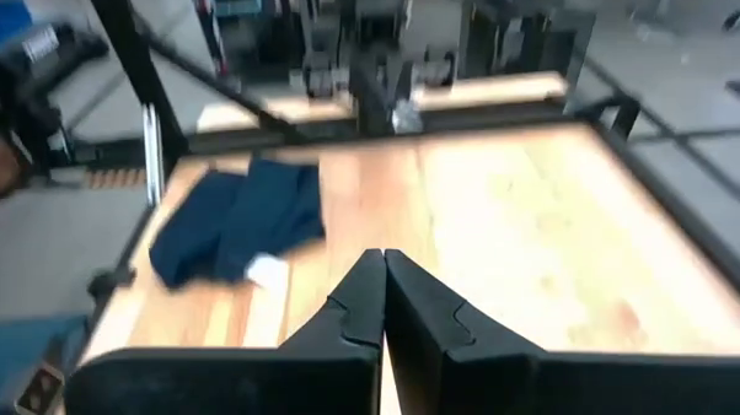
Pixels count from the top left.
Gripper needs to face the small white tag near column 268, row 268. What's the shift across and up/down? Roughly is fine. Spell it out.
Left by eleven centimetres; down by twenty-one centimetres.
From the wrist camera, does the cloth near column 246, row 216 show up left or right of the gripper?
Left.
